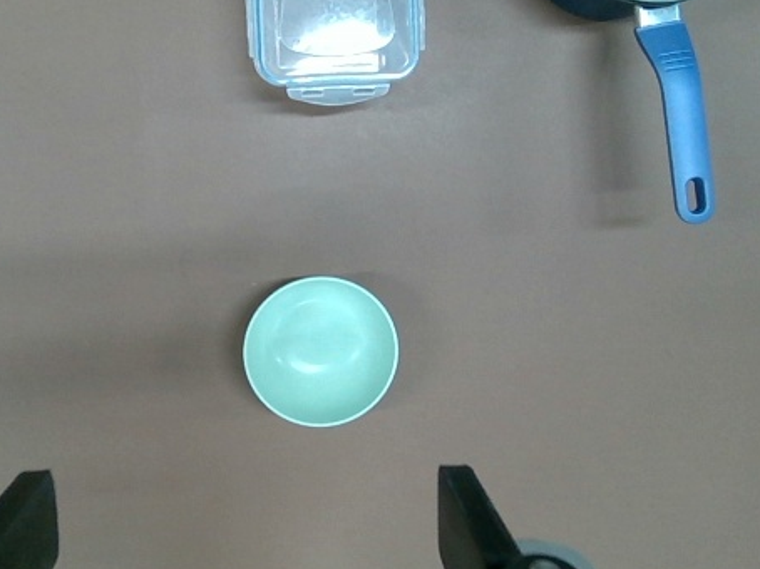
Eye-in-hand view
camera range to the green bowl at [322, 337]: 60.6 centimetres.
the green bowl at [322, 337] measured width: 13.7 centimetres.
